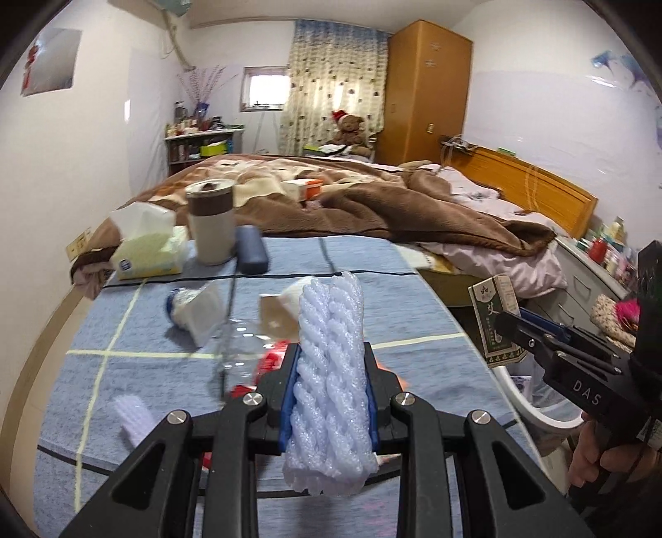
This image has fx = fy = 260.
Q: distance between the point at 162,345 and the blue table cloth near 166,360, in millimeters? A rough figure will do. Format: JSON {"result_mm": 26}
Need depth of the blue table cloth near 166,360 from the camera. [millimeters] A rough figure will do. Format: JSON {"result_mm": 240}
Between the point at 172,156 and the point at 468,347, what's the distance, in millimeters? A rough figure will do. Format: JSON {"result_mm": 2620}
how far away is the point at 503,240 from the camera in this shot
[millimeters] A rough figure will do. Format: JSON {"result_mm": 751}
